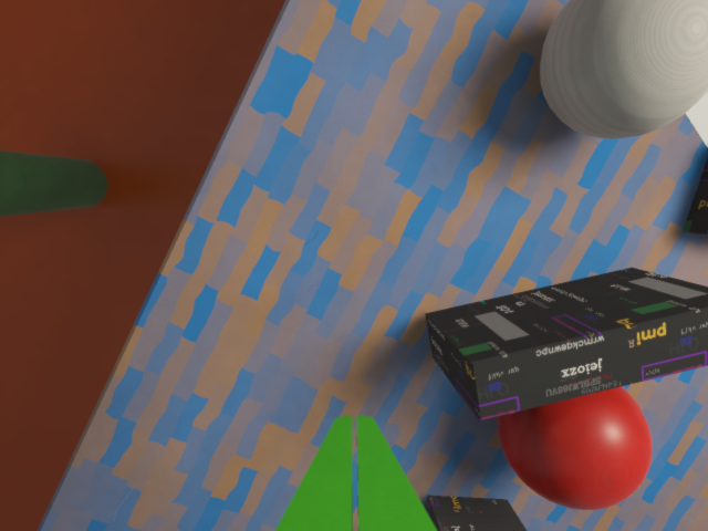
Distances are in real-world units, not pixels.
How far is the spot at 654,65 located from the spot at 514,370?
4.7 in
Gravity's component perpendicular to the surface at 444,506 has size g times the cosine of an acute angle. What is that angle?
90 degrees
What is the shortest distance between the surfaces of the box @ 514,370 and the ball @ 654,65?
2.8 in
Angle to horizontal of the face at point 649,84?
37 degrees
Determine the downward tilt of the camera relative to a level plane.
78 degrees
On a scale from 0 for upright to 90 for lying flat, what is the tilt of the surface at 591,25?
28 degrees
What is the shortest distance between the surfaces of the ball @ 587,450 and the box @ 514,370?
0.2 in
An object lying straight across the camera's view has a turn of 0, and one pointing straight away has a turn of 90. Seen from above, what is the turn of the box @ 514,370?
11 degrees
